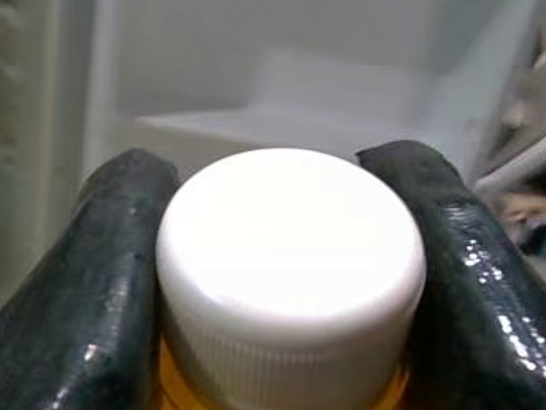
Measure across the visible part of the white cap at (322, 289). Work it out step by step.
Physical size ≈ 2.6 cm
Endpoints: (162, 289), (421, 289)
Apparent size = 421 - 162 = 259 px
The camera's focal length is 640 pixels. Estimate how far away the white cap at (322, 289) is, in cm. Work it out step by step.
Depth = focal length * physical size / apparent size = 640 * 2.6 / 259 = 6.4 cm
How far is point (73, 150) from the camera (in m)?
0.708
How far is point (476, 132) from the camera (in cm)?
58.6
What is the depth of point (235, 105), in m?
0.641
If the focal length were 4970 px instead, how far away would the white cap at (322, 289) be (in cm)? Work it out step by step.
Depth = focal length * physical size / apparent size = 4970 * 2.6 / 259 = 49.9 cm
